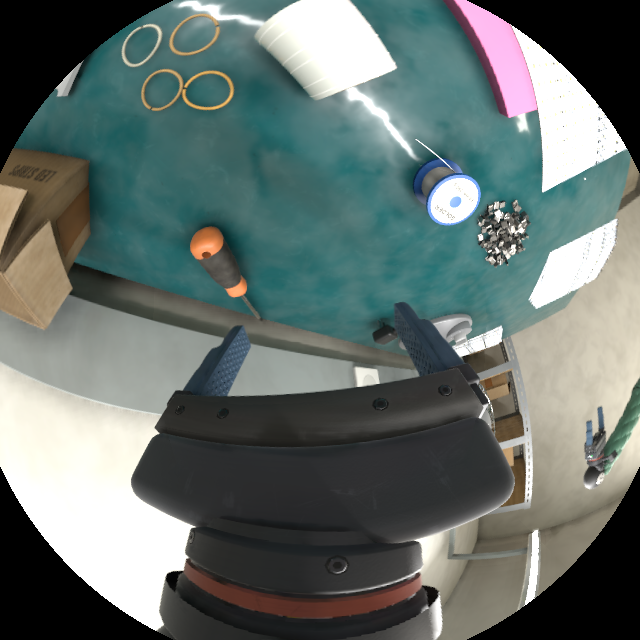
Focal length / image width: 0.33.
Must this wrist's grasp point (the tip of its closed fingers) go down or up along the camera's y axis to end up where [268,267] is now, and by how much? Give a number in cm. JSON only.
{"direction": "up", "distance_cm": 6.7}

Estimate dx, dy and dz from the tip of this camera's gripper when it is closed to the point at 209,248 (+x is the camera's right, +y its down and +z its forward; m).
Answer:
(-0.096, -0.068, 0.010)

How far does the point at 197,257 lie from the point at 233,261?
0.137 feet

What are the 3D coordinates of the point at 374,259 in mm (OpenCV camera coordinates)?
(66, -73, 243)

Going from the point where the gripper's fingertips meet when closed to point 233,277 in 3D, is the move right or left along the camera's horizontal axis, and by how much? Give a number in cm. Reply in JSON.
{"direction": "left", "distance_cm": 9.1}

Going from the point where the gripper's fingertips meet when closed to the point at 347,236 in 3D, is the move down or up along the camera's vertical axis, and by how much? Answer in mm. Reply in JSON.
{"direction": "up", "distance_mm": 91}

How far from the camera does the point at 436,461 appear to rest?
0.035 metres

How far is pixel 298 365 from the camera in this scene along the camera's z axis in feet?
1.086

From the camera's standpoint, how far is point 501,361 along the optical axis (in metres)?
1.361

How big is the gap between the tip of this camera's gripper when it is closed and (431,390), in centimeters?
10.5

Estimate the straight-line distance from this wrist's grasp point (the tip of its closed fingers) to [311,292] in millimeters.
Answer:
152

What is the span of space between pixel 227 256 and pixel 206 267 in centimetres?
2.4

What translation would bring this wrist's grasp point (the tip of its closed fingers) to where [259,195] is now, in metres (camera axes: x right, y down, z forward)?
(-0.050, -0.110, 0.001)

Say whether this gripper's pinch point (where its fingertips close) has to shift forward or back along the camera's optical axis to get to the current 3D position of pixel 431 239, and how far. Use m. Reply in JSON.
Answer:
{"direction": "forward", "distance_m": 0.060}

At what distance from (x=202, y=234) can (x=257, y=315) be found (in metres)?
0.177

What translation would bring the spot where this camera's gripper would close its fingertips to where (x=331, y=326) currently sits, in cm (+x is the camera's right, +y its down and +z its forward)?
(2.4, 0.8, 25.6)

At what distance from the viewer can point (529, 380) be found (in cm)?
110.9

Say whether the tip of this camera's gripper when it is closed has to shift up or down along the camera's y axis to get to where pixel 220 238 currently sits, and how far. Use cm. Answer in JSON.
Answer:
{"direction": "up", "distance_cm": 7.9}

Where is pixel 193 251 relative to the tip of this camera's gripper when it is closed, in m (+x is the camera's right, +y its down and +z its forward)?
(-0.112, -0.066, 0.008)

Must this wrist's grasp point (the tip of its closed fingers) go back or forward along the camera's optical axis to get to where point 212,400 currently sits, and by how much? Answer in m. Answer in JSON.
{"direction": "back", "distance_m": 0.086}
